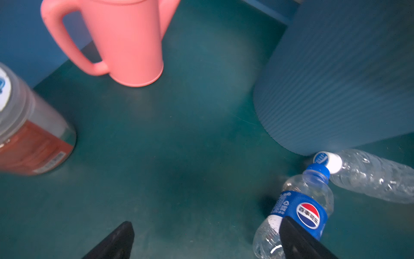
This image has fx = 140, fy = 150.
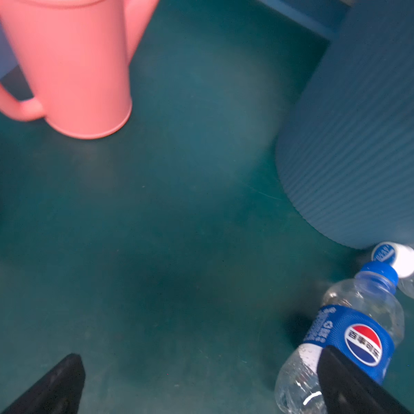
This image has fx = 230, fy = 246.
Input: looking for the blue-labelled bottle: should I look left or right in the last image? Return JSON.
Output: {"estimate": "right"}
